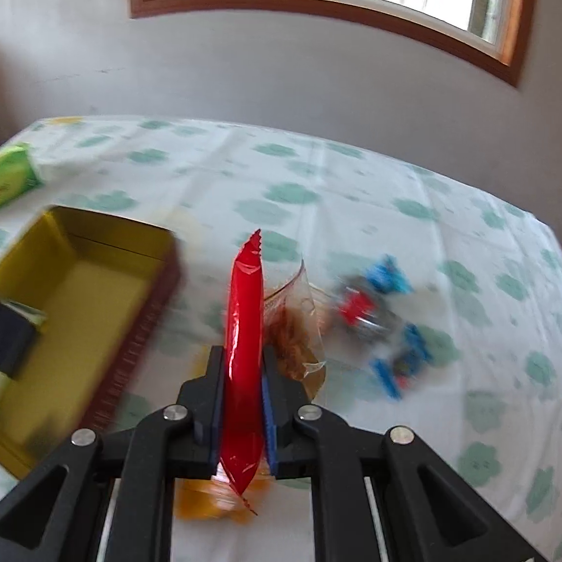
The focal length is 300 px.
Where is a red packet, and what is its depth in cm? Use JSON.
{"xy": [242, 433], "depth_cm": 9.3}
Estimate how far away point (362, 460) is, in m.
0.06
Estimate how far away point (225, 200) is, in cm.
36.1
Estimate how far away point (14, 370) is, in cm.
20.9
